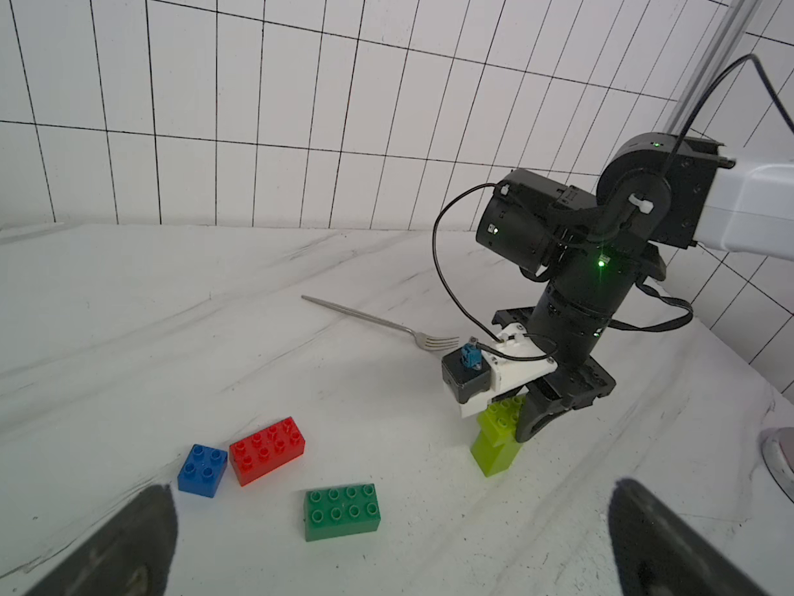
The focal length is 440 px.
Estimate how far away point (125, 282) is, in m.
0.52
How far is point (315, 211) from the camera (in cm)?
75.3
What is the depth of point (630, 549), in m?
0.08
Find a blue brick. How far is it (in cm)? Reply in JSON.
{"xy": [203, 470], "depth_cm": 36.5}
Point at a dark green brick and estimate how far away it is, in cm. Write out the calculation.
Position in the image: (342, 512)
Endpoints: (304, 516), (379, 506)
Span in pixels = sqrt((379 - 304)^2 + (516 - 506)^2) = 76 px
Real span: about 6.4 cm
Distance from the camera = focal length * real span / span in pixels = 440 * 6.4 / 76 = 37.1 cm
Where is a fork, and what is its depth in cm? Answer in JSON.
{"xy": [377, 321], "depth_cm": 57.5}
